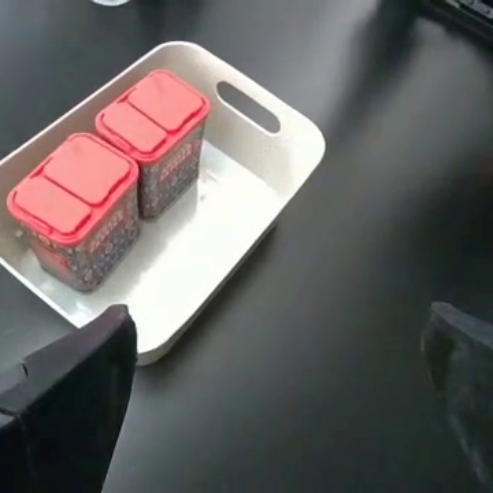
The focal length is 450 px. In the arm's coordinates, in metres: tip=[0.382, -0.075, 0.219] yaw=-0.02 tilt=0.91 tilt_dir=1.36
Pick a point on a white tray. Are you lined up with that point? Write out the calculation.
White tray: at (199, 240)
Spot straight below the gripper: (180, 442)
Offset right in the image ≈ 0.003 m
Offset up in the image ≈ 0.138 m
Image right, in the arm's axes = (cos(yaw), sin(yaw)) = (cos(-0.02), sin(-0.02)) = (1.000, -0.020)
Image up, in the arm's axes = (-sin(yaw), cos(yaw)) = (0.020, 1.000)
Move = offset right × image right + offset up × image up = 0.003 × (1.000, -0.020) + 0.138 × (0.020, 1.000) = (0.006, 0.138) m
Target = tip + move = (0.382, -0.075) + (0.006, 0.138) = (0.388, 0.063) m
Length of the move = √(0.006² + 0.138²) = 0.138 m
Lined up (within 0.02 m)? 0.138 ≥ 0.02, so no
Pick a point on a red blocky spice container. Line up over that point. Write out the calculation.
Red blocky spice container: at (71, 203)
Spot straight below the gripper: (180, 442)
Offset right in the image ≈ -0.076 m
Offset up in the image ≈ 0.104 m
Image right, in the arm's axes = (cos(yaw), sin(yaw)) = (cos(-0.02), sin(-0.02)) = (1.000, -0.020)
Image up, in the arm's axes = (-sin(yaw), cos(yaw)) = (0.020, 1.000)
Move = offset right × image right + offset up × image up = -0.076 × (1.000, -0.020) + 0.104 × (0.020, 1.000) = (-0.074, 0.106) m
Target = tip + move = (0.382, -0.075) + (-0.074, 0.106) = (0.308, 0.031) m
Length of the move = √((-0.074)² + 0.106²) = 0.129 m
Lined up before the move (within 0.02 m)? 0.129 ≥ 0.02, so no
